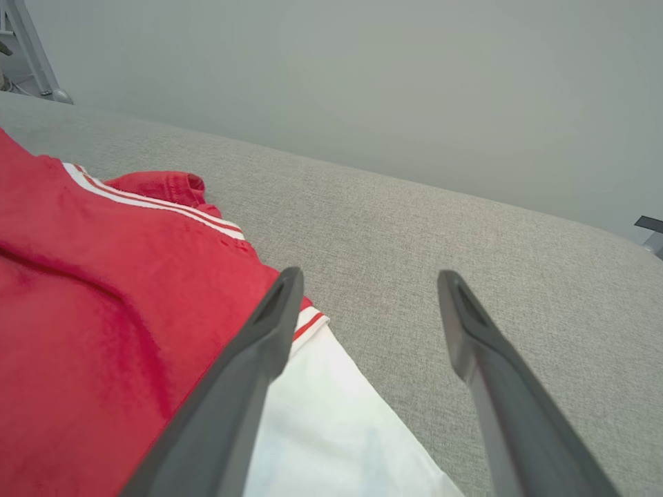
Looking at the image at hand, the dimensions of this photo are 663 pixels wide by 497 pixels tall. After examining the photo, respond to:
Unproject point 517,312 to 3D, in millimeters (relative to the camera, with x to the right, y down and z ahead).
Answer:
(138, 48, 240)

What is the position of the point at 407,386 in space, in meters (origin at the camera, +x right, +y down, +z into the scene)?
(0.044, 0.080, 0.193)

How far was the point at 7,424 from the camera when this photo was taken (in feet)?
0.421

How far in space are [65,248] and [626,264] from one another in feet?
1.479

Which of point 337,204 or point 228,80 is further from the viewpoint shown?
point 228,80

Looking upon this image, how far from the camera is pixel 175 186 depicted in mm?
265

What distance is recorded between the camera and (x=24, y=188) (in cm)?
22.4

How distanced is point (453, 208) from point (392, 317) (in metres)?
0.173

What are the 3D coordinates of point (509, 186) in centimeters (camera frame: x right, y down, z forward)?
(29.4, -10.2, 53.6)

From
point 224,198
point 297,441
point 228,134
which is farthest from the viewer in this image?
point 228,134

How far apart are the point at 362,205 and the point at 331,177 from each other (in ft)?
0.214

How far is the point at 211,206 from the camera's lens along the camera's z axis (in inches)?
10.23

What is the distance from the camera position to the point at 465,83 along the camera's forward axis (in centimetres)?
46.1

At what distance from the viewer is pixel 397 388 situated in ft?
0.630

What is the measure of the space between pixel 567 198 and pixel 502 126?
0.166 meters

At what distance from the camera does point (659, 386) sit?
20.9cm

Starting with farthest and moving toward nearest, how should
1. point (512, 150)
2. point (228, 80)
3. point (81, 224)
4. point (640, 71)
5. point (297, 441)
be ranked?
1. point (228, 80)
2. point (512, 150)
3. point (640, 71)
4. point (81, 224)
5. point (297, 441)

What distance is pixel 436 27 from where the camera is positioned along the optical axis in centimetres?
43.1

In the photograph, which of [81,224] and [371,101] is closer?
[81,224]

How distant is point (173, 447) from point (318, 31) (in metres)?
0.553

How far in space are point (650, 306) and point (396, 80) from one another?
0.417 meters

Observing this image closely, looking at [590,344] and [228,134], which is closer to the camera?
[590,344]

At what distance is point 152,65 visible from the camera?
0.622 metres
